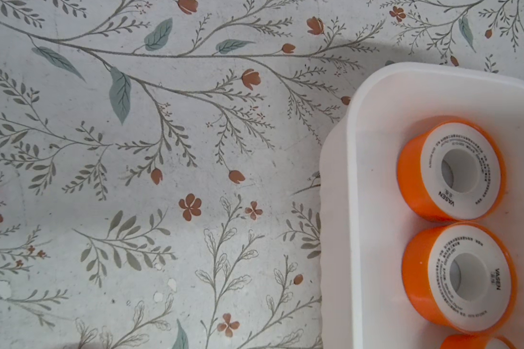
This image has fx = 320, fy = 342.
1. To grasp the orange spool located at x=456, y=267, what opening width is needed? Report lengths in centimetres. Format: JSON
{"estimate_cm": 7.4}
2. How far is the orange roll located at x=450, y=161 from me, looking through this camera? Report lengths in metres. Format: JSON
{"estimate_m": 0.240}
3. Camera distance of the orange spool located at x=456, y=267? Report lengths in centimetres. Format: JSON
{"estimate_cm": 22.9}
